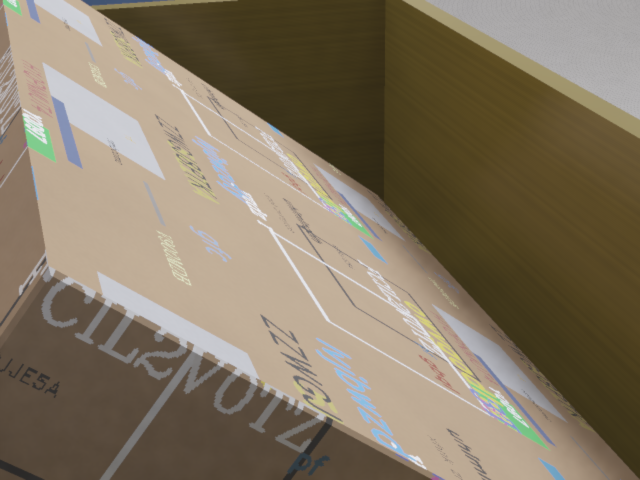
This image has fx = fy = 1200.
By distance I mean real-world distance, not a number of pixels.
The distance from the spot at (408, 299) to the spot at (306, 22) is 0.236 meters.
The camera sees the spot at (408, 299) at a depth of 0.337 meters.
The spot at (590, 166) has a depth from the camera of 0.373 meters.
Looking through the camera, the spot at (361, 39) is about 0.551 meters away.
Measured from the camera, the spot at (235, 409) is 0.185 meters away.
